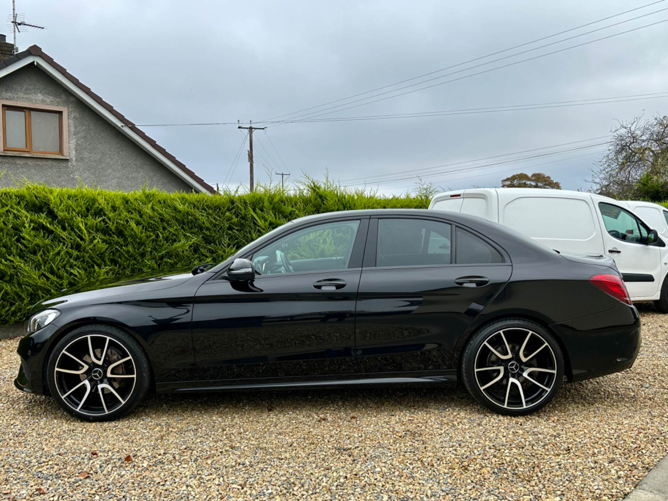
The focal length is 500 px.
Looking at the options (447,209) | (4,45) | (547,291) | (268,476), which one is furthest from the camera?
(4,45)

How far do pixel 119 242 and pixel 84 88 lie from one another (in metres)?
10.3

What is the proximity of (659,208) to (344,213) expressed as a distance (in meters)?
7.94

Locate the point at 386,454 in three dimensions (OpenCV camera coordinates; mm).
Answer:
(335, 1300, 3189)

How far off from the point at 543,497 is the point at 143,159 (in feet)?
55.0

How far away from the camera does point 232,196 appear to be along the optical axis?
8.25 m

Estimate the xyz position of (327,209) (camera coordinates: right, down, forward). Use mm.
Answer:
(-113, -709, 8766)

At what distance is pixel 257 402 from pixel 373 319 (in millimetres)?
1285

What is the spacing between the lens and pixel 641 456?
3.12 m

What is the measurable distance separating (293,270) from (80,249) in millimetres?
4780

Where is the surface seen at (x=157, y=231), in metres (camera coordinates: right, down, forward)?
(-2.75, -0.29, 7.80)

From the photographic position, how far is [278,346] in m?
3.78

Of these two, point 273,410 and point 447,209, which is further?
point 447,209

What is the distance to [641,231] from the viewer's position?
800 cm

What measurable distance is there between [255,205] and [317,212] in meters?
1.10

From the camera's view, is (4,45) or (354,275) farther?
(4,45)

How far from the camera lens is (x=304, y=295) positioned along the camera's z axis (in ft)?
12.4

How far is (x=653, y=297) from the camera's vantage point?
8.11 meters

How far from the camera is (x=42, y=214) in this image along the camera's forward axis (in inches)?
285

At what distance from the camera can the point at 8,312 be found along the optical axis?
7043 millimetres

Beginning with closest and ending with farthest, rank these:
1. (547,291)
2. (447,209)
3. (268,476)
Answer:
(268,476) < (547,291) < (447,209)

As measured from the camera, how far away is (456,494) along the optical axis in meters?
2.73

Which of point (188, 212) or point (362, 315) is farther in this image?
point (188, 212)
